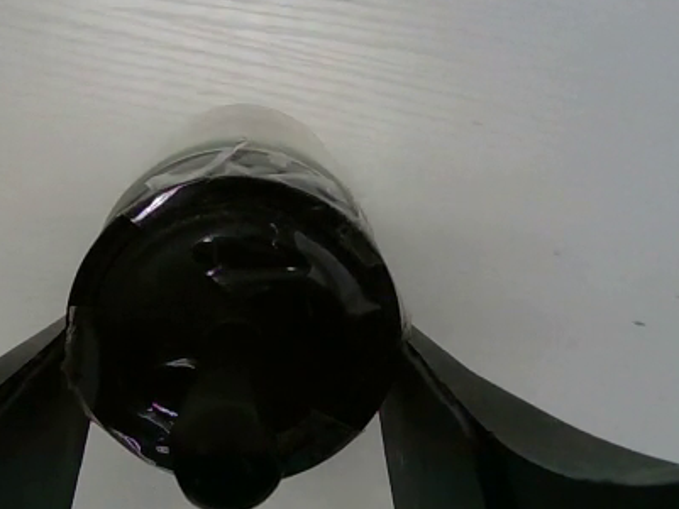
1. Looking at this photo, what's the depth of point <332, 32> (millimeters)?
Depth: 272 millimeters.
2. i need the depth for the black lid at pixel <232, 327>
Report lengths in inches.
About 4 inches from the camera.
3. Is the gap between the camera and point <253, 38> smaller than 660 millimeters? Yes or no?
Yes
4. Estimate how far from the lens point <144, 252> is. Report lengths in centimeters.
About 11 centimeters.
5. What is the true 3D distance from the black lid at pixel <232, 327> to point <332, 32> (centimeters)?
My estimate is 19 centimeters.
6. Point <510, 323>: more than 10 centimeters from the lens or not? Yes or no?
Yes
